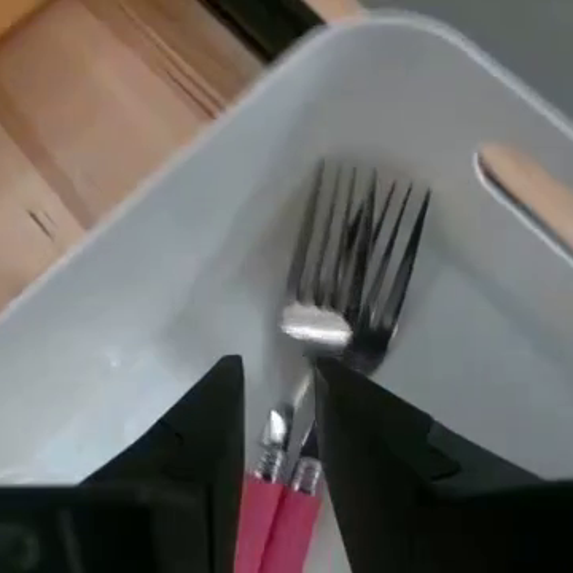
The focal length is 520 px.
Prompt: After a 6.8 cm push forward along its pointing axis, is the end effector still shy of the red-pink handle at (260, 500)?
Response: No

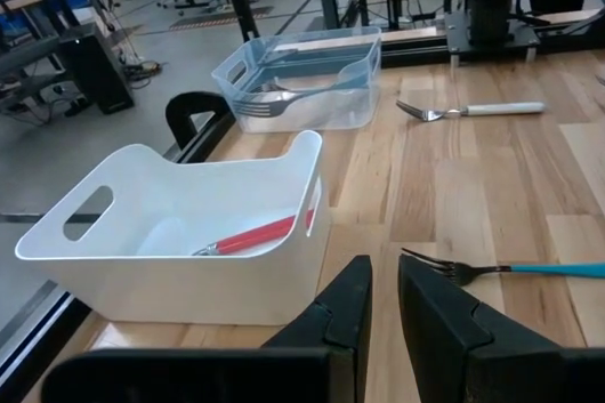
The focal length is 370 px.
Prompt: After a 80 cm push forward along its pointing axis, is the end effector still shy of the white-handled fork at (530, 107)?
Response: No

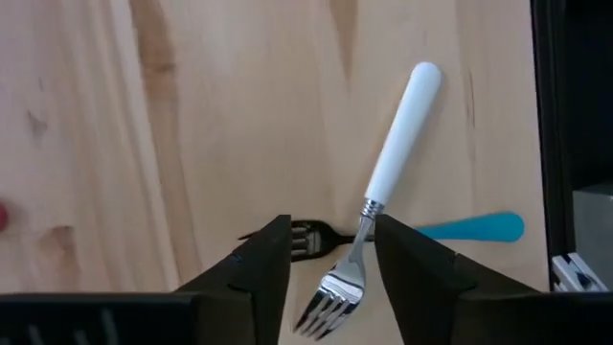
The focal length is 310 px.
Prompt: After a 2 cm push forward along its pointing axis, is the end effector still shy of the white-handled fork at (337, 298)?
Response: Yes

